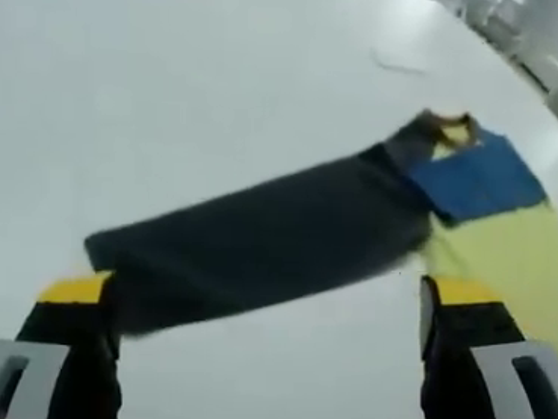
How much greater is the camera distance to pixel (381, 241) than to pixel (46, 270)? I need it in cm.
Answer: around 10.0cm
How much greater is the camera distance to pixel (433, 197) than to pixel (70, 121)? I need it in cm.
Answer: around 6.0cm
How much greater is the camera distance to pixel (156, 103) than to pixel (161, 295)? I need it in cm.
Answer: around 10.3cm
Please verify whether the lens is less than 89cm from pixel (401, 27).
Answer: yes
Compute the norm of the vector from pixel (70, 121) to pixel (381, 241). I need it in cm.
Answer: around 34.1cm
